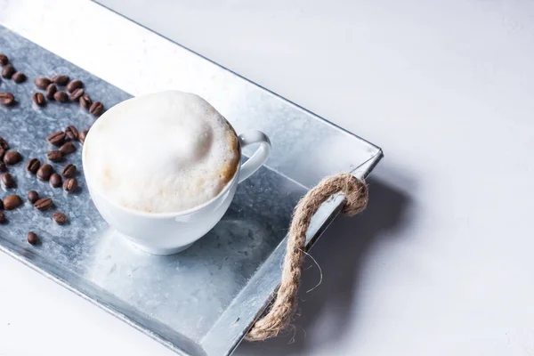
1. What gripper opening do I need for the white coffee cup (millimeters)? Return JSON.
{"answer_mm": 93}
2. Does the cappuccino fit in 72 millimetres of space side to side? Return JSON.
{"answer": false}
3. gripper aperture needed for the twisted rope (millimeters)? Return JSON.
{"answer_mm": 11}
